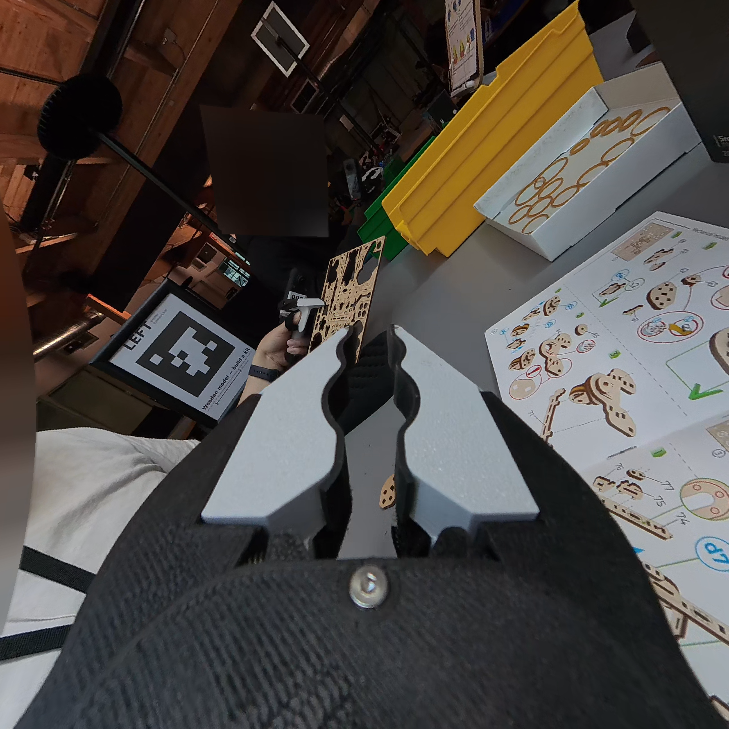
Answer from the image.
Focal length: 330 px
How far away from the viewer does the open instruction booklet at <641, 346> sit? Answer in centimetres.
16.1 centimeters
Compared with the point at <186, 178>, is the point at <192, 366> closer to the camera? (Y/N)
Y
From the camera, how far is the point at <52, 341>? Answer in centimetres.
494.4 centimeters
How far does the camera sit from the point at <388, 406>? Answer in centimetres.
34.5 centimeters
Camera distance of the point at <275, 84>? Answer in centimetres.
478.5 centimeters
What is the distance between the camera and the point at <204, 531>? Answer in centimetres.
6.3 centimeters
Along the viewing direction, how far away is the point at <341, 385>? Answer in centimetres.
10.5 centimeters
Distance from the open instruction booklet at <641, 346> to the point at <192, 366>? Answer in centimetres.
85.5 centimeters
